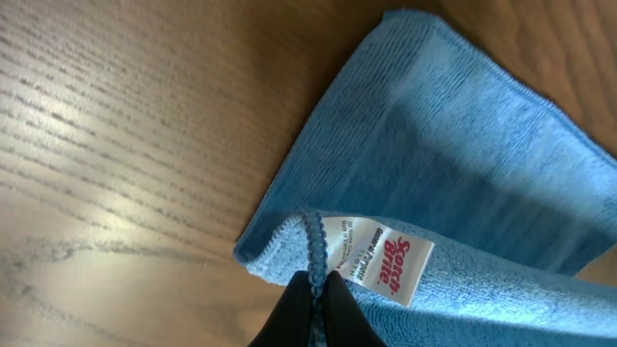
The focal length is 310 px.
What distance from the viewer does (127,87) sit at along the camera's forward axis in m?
0.124

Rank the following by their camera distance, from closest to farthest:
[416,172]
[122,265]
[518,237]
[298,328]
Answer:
[298,328]
[122,265]
[416,172]
[518,237]

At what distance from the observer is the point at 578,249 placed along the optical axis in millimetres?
272

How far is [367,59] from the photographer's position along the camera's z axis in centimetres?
14.5

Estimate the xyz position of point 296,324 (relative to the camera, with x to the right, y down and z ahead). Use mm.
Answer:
(-3, 30, 63)

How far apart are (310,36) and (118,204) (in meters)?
0.116

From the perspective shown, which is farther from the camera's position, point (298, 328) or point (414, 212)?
point (414, 212)

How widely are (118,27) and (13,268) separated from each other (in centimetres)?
12.0

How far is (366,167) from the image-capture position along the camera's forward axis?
0.560ft

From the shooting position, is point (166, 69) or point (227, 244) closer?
point (166, 69)

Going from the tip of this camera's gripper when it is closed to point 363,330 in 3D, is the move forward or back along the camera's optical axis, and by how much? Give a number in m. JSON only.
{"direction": "back", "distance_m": 0.035}

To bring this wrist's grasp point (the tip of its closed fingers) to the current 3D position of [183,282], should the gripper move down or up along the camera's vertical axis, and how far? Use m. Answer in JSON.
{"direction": "down", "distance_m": 0.027}

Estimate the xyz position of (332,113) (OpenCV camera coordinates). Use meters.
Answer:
(0.010, -0.030, 0.153)

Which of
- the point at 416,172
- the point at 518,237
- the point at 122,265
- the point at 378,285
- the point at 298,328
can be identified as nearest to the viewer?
the point at 298,328

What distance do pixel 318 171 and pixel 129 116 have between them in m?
0.088

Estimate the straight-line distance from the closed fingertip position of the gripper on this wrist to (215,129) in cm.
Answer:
8.2

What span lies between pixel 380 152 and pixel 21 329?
0.670 ft

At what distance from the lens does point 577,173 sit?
232mm

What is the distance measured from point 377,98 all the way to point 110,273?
0.526 feet

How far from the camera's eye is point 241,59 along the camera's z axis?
131mm

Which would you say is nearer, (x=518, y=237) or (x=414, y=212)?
(x=414, y=212)

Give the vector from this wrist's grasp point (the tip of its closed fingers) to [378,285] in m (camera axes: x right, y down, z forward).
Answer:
(0.027, 0.009, 0.025)

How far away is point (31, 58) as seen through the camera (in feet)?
0.364

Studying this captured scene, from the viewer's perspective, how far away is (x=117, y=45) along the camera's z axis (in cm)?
11.7

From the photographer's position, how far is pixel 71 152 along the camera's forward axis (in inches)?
5.04

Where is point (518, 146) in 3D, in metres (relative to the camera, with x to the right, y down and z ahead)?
(0.134, -0.018, 0.201)

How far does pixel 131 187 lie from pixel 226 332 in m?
0.115
